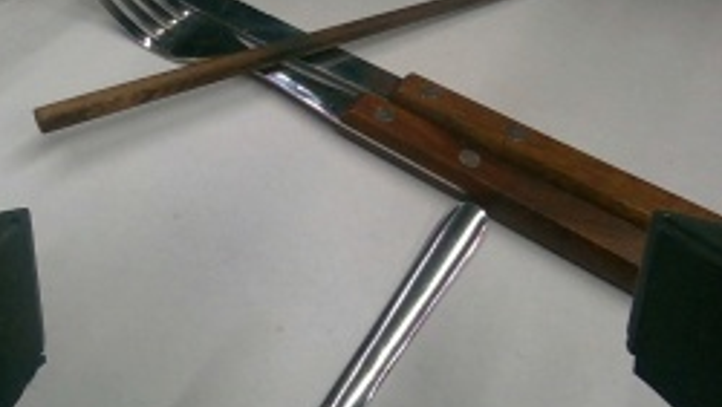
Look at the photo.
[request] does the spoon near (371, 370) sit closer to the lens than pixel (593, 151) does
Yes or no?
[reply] yes
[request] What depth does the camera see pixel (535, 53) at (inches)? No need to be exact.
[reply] Its depth is about 9 inches.
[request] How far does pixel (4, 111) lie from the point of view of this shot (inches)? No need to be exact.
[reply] Its depth is about 6 inches.
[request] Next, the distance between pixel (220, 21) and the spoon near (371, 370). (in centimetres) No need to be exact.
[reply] ~12 centimetres
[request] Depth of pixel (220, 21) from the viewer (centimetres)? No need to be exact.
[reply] 20 centimetres, roughly.
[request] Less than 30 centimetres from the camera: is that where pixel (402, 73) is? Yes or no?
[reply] yes
